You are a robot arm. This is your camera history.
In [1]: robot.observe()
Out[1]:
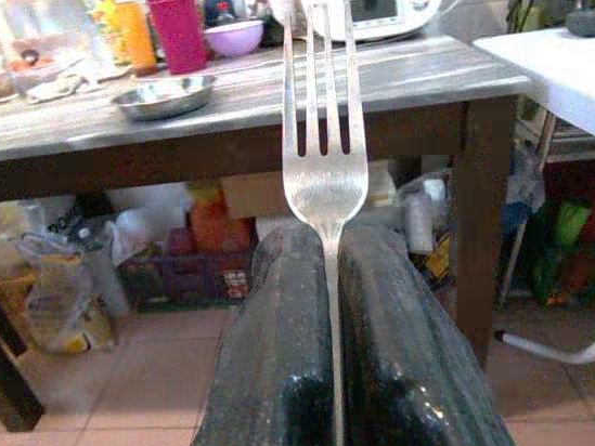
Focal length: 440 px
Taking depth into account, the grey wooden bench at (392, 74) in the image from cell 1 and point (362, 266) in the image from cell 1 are 60.8 cm apart.
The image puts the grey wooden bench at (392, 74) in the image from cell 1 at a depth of 62.8 cm.
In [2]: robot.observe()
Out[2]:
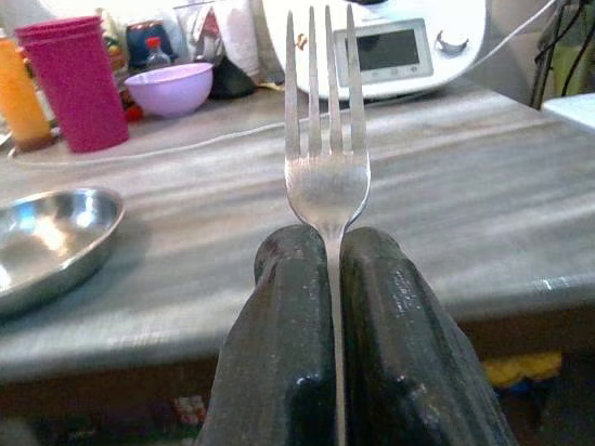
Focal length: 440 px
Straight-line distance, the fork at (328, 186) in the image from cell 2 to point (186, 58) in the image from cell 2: 71.9 cm.
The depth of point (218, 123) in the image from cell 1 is 56.4 cm.
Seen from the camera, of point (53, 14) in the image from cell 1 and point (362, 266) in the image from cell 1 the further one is point (53, 14) in the image from cell 1.
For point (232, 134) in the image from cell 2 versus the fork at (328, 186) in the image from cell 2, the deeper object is point (232, 134) in the image from cell 2.
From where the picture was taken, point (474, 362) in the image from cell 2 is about 6.4 cm away.
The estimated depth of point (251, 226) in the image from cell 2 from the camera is 33.3 cm.
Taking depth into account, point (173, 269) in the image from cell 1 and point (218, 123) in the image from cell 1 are 78.7 cm apart.
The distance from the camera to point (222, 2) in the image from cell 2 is 70.3 cm.
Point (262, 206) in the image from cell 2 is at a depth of 36.1 cm.
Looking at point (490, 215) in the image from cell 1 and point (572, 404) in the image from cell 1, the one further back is point (572, 404) in the image from cell 1.
